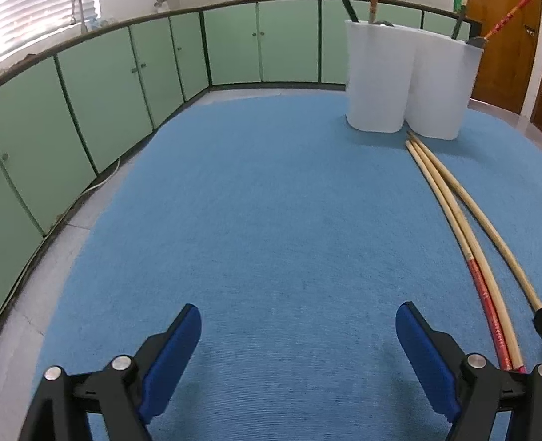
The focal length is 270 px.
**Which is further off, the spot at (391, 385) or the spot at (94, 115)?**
spot at (94, 115)

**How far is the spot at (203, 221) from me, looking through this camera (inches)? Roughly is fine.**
8

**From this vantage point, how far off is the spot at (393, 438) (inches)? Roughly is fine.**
3

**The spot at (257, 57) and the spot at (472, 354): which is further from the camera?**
spot at (257, 57)

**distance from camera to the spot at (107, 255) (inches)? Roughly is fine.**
7

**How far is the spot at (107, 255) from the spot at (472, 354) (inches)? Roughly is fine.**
9

